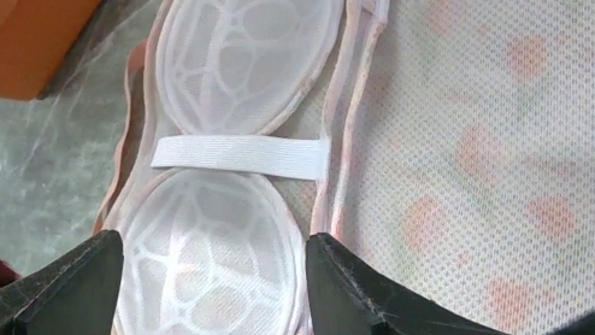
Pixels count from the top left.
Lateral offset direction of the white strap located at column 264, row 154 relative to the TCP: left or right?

right

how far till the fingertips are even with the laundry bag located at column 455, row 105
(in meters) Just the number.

0.120

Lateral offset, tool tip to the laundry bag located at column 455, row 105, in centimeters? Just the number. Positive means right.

+12.0

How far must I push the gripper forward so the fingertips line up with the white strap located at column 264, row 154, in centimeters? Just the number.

12.6

